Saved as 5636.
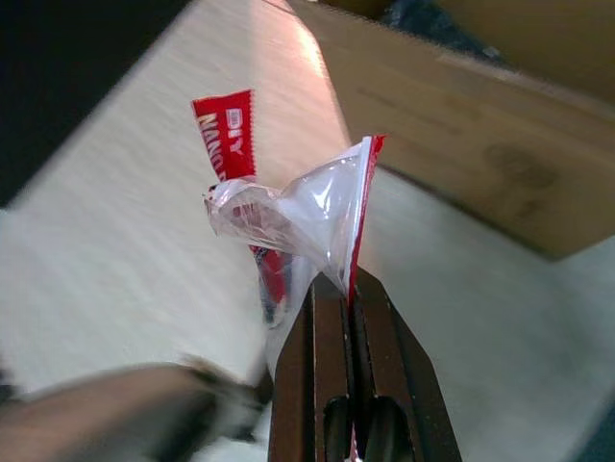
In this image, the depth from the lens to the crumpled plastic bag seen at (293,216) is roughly 113 mm.
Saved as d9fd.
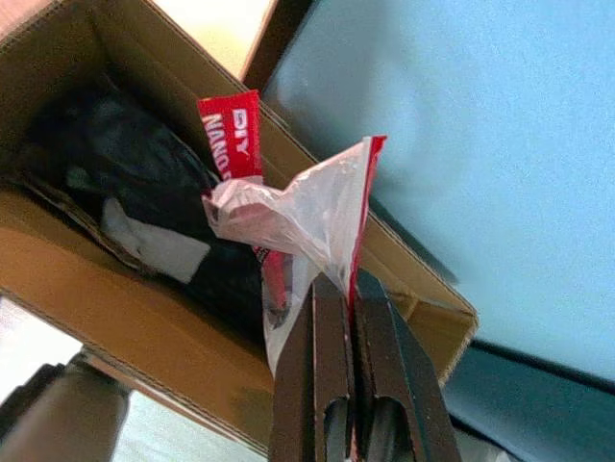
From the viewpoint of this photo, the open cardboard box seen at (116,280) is 333 mm away.
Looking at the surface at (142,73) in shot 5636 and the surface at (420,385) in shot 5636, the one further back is the surface at (142,73) in shot 5636.
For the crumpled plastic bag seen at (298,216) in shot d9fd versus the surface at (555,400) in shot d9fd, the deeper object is the surface at (555,400) in shot d9fd.
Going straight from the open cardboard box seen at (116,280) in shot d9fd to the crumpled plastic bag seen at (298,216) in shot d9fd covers 281 mm.
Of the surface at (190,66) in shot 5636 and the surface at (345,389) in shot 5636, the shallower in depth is the surface at (345,389) in shot 5636.
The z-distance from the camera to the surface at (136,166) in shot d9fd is 380 mm.
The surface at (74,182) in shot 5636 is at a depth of 908 mm.
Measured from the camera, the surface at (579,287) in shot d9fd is 268 mm away.
